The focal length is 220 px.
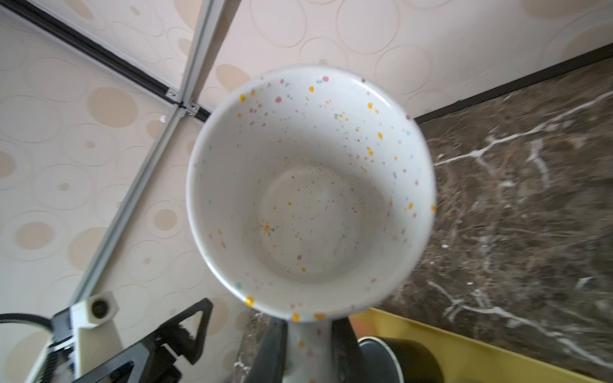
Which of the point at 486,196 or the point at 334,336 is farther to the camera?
the point at 486,196

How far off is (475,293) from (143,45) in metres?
0.822

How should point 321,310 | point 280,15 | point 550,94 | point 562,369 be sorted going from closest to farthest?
1. point 321,310
2. point 562,369
3. point 550,94
4. point 280,15

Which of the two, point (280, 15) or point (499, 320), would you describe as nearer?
point (499, 320)

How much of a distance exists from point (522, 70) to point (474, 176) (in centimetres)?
18.5

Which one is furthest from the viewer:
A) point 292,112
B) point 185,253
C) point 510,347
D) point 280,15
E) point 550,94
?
point 185,253

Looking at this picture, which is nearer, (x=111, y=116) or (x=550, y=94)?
(x=550, y=94)

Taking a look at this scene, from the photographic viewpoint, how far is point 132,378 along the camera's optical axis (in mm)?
191

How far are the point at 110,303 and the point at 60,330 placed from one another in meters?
0.042

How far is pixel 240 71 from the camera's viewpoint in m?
0.547

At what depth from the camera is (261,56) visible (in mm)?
488

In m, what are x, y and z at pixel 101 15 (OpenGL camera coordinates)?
(-0.464, 0.372, -0.509)

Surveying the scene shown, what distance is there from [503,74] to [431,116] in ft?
0.404

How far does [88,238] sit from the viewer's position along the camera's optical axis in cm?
56.1

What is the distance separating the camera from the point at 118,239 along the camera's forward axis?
1.900 ft

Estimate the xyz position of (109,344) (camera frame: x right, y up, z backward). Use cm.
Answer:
(-22.6, -16.4, -25.8)

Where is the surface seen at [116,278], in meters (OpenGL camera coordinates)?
(-0.495, -0.213, -0.585)

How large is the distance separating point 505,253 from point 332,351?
0.330 meters

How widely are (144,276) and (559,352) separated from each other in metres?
0.813

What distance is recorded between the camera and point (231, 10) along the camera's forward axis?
0.411 meters

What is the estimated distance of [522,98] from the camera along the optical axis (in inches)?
13.07

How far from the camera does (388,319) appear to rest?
0.363 m

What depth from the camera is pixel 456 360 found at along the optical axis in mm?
277
